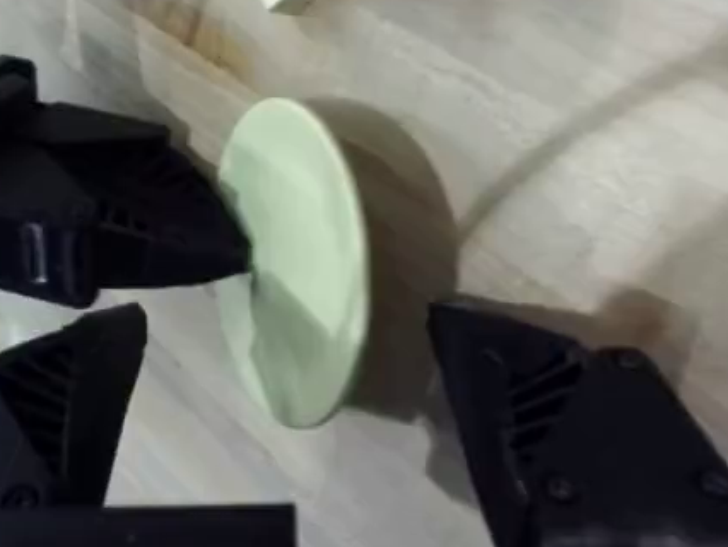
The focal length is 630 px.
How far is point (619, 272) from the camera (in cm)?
17.6
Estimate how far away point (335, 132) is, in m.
0.224
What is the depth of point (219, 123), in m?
0.258
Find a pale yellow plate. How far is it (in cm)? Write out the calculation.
Pixel: (293, 306)
Endpoints: (292, 101), (292, 426)
Size in the image = 426 - 101 = 325 px
Real size: about 11.2 cm
Distance from the camera = focal length * real size / size in the image = 630 * 11.2 / 325 = 21.7 cm
